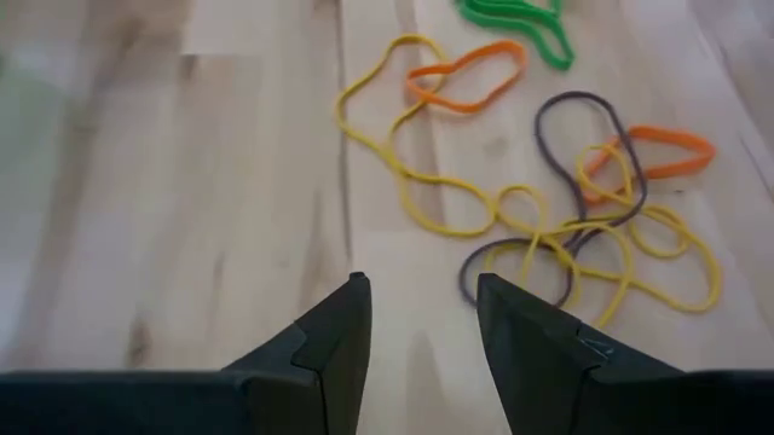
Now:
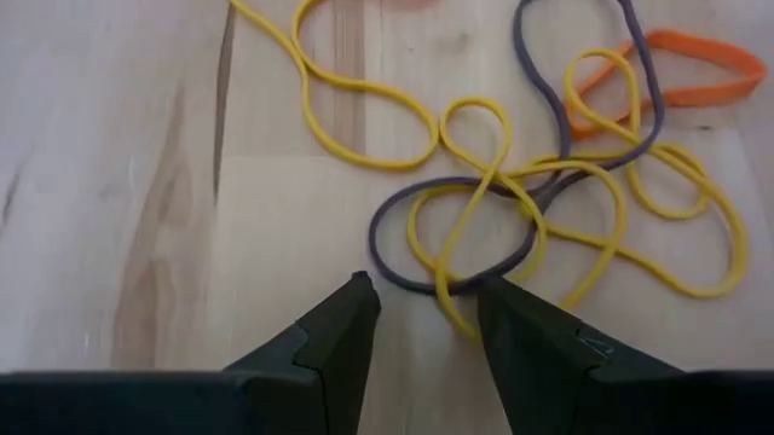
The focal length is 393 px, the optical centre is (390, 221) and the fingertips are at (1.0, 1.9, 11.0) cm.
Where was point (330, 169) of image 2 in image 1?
[425, 239]
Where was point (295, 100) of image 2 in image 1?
[394, 194]
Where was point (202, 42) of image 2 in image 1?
[328, 159]
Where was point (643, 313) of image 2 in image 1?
[654, 325]
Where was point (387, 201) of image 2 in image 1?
[469, 258]
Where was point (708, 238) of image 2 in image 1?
[691, 269]
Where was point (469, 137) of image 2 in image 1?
[516, 210]
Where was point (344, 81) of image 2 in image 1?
[425, 178]
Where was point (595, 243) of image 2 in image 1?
[613, 278]
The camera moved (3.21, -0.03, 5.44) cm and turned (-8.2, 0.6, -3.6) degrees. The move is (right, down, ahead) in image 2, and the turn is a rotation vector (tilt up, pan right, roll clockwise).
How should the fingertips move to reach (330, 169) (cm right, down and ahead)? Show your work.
Same point in image 1: (425, 239)
Lens distortion: small
Without the rotation = (425, 239) rotated by (8.2, -0.6, 3.6) degrees = (422, 185)
Shift in x = 422 − 330 = 92 px
Pixels from centre = 422 − 390 = 32 px
Depth = (focal length × move right − pixels from centre × move ahead) ÷ shift = (393 × 3.21 − 32 × 5.44) ÷ 92 = (1261.53 − 174.08) ÷ 92 = 1087.45 ÷ 92 = 11.8 cm
Right of the camera = (x − centre x) × depth ÷ focal length = (330 − 390) × 11.8 ÷ 393 = -1.8 cm
Down from the camera = (y − centre y) × depth ÷ focal length = (169 − 221) × 11.8 ÷ 393 = -1.6 cm
Offset = (right, down, depth) − fingertips = (-1.8, -1.6, 11.8) − (1.0, 1.9, 11.0) = (-2.8, -3.5, 0.8) cm
Between the fingers? no
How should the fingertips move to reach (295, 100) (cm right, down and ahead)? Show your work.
Same point in image 1: (394, 194)
Lens distortion: small
Without the rotation = (394, 194) rotated by (8.2, -0.6, 3.6) degrees = (393, 137)
Shift in x = 393 − 295 = 98 px
Pixels from centre = 393 − 390 = 3 px
Depth = (focal length × move right − pixels from centre × move ahead) ÷ shift = (393 × 3.21 − 3 × 5.44) ÷ 98 = (1261.53 − 16.32) ÷ 98 = 1245.21 ÷ 98 = 12.7 cm
Right of the camera = (x − centre x) × depth ÷ focal length = (295 − 390) × 12.7 ÷ 393 = -3.1 cm
Down from the camera = (y − centre y) × depth ÷ focal length = (100 − 221) × 12.7 ÷ 393 = -3.9 cm
Offset = (right, down, depth) − fingertips = (-3.1, -3.9, 12.7) − (1.0, 1.9, 11.0) = (-4.1, -5.8, 1.7) cm
Between the fingers? no
